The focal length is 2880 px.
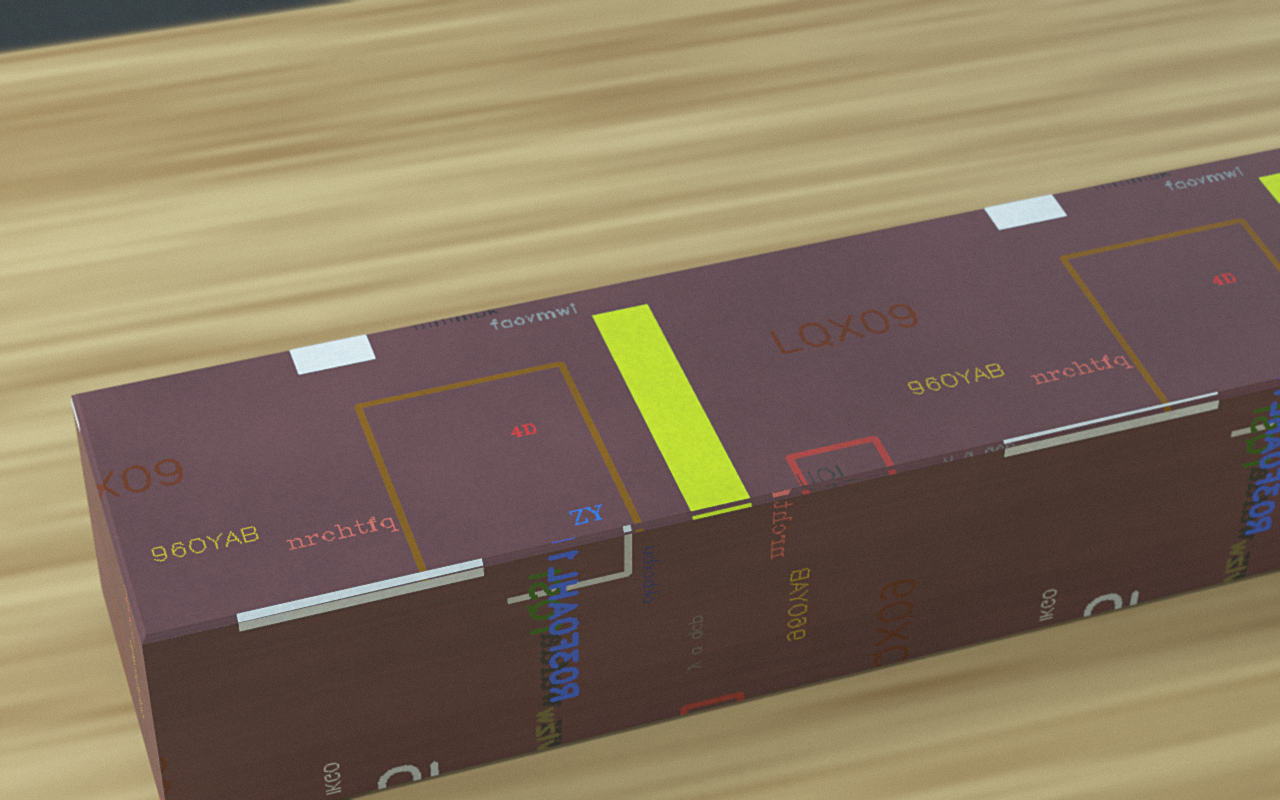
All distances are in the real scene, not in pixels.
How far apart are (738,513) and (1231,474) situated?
74mm

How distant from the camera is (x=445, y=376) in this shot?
1.267 feet

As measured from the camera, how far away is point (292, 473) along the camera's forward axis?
372mm

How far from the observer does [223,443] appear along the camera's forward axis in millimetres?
376

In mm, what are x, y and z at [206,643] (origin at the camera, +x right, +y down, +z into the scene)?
(-53, 30, 353)

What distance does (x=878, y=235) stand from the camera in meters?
0.41

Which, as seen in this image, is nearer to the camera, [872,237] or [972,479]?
[972,479]

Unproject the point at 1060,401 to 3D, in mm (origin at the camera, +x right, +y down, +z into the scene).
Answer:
(56, 0, 384)

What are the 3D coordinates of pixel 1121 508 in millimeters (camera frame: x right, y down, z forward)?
(66, 15, 393)

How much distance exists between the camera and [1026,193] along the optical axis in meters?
0.48

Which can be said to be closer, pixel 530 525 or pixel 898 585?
pixel 530 525

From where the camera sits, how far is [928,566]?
38.8 cm

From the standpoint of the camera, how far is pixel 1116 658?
1.316 feet

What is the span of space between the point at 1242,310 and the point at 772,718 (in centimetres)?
8.6

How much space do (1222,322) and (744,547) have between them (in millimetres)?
76

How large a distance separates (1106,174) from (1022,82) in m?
0.03

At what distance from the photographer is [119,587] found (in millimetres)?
368

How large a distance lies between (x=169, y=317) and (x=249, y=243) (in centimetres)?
2.2

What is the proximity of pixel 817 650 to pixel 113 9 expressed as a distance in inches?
50.63

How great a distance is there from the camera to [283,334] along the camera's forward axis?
1.481 ft
